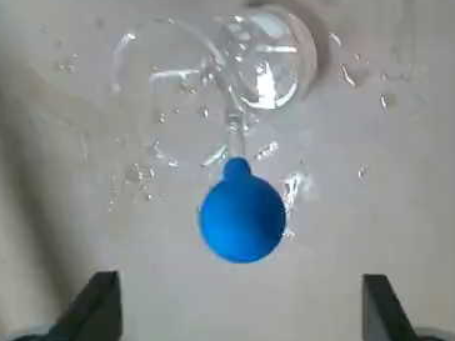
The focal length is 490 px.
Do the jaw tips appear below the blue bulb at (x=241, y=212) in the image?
Yes.
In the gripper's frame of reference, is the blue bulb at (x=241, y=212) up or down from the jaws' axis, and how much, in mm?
It's 18 mm up.
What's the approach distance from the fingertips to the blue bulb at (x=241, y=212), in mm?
20 mm from the fingertips.
